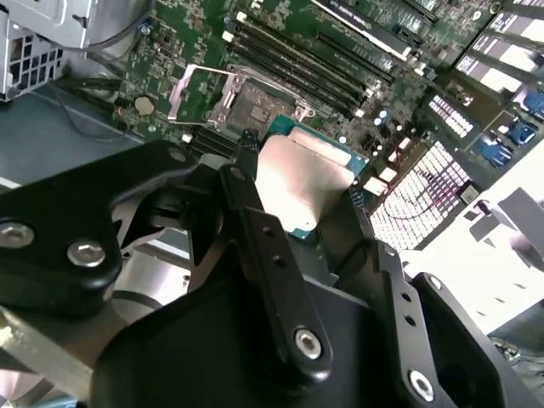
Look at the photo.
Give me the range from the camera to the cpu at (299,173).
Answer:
143 mm
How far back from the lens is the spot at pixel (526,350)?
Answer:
1956 mm
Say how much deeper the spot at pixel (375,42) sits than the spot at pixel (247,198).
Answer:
156 mm
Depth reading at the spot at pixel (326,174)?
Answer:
144 mm
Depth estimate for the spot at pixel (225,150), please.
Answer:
388 mm
